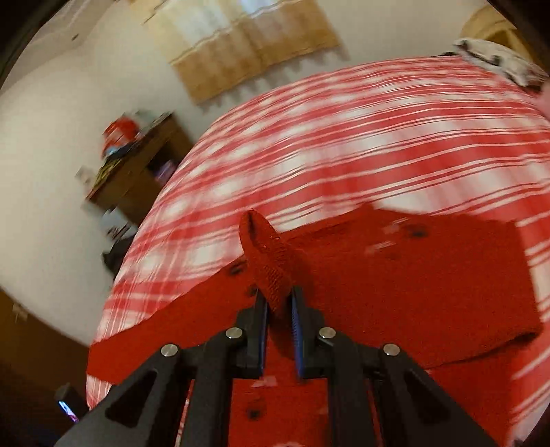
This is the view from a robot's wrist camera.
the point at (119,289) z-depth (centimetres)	41.5
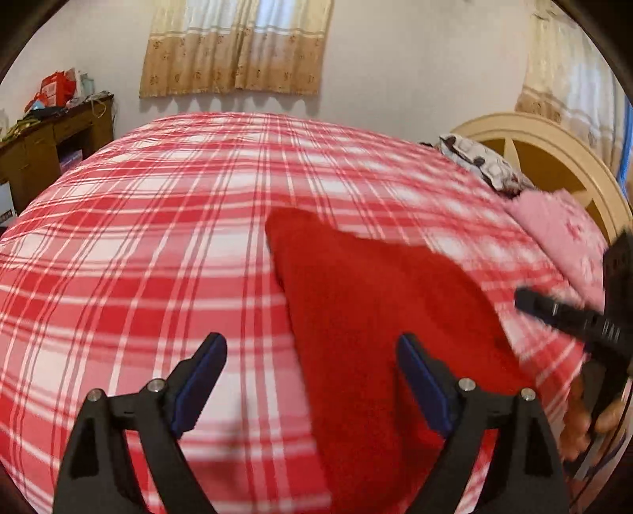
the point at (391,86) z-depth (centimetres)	154.6
